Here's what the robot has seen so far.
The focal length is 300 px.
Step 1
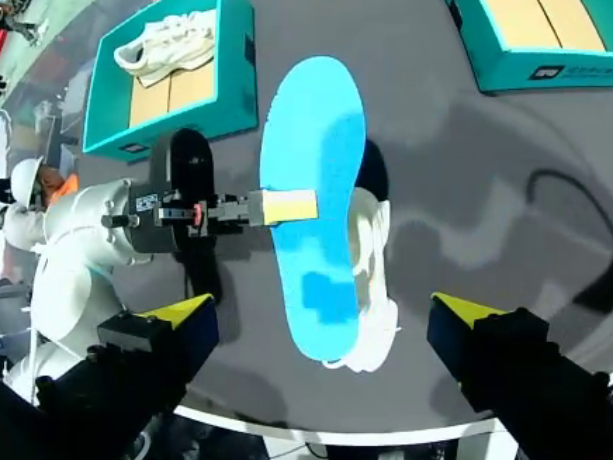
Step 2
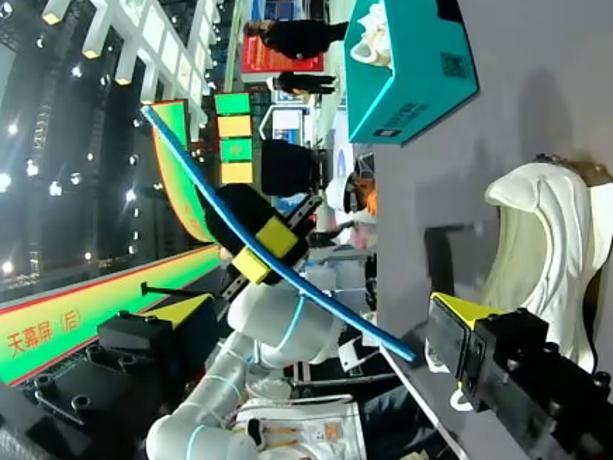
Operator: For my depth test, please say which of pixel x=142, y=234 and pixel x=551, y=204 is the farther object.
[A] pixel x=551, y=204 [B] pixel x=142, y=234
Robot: B
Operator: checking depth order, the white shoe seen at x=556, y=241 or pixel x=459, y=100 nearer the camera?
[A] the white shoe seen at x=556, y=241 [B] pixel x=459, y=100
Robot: A
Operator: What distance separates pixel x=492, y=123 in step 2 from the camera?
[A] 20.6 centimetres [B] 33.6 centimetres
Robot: B
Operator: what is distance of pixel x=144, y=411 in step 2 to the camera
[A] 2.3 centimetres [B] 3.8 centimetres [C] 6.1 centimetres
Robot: C
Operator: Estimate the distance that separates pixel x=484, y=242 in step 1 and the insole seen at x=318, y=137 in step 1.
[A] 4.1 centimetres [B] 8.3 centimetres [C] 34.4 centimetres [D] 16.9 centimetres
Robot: C
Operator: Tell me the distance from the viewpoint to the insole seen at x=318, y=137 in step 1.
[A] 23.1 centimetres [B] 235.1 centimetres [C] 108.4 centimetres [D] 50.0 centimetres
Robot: A
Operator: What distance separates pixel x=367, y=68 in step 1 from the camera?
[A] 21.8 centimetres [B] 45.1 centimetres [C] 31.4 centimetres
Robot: B
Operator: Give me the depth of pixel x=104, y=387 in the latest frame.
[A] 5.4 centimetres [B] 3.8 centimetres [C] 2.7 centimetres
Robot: A
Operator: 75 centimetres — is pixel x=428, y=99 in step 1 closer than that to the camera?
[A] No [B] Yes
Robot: B
